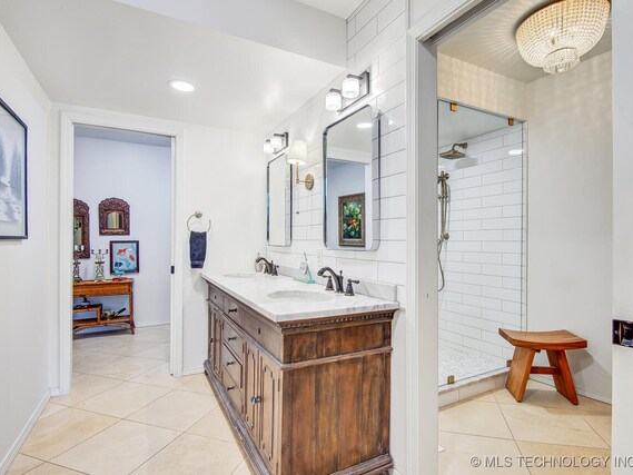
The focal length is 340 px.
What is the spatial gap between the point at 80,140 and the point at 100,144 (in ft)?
0.72

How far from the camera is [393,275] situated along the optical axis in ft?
5.78

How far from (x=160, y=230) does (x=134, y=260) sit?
0.53 metres

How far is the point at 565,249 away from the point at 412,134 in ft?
6.36

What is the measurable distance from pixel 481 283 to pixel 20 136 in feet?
12.0

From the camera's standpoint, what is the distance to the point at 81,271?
14.1ft

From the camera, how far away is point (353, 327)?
164 cm

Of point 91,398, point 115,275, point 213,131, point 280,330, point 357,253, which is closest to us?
point 280,330

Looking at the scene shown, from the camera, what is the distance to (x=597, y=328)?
2.52 m

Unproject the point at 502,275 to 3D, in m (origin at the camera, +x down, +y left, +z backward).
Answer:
(0.34, -1.69, -3.06)

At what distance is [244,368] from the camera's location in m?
1.97

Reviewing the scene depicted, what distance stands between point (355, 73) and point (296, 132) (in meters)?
0.87

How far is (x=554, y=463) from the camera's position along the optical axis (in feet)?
6.04

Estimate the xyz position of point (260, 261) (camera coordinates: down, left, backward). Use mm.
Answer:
(241, 546, -3317)

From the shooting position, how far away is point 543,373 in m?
2.50

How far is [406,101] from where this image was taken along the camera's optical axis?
167 cm

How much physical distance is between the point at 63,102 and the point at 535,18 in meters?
3.37

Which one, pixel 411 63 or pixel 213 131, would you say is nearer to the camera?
pixel 411 63

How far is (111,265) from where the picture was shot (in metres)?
4.49

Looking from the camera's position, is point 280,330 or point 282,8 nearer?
point 280,330

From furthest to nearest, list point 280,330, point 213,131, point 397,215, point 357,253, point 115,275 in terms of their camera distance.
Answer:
1. point 115,275
2. point 213,131
3. point 357,253
4. point 397,215
5. point 280,330

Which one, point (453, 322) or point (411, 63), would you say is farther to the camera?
point (453, 322)

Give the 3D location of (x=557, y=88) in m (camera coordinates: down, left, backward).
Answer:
(-1.22, -1.97, -2.75)
